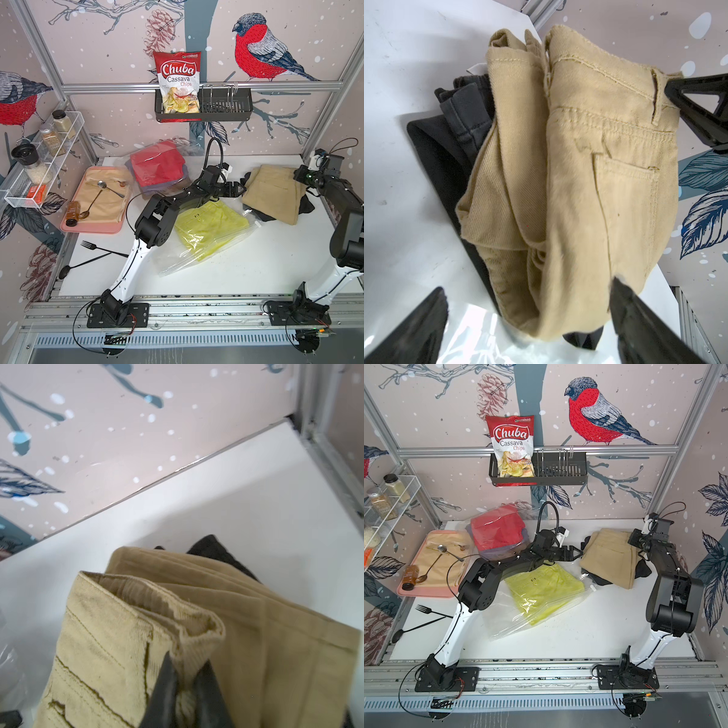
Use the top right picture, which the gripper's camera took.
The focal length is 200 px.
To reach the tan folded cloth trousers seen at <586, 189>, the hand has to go right.
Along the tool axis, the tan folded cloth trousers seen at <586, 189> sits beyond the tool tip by 2.2 inches.
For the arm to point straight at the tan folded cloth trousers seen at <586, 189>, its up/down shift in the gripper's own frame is 0.8 inches up.
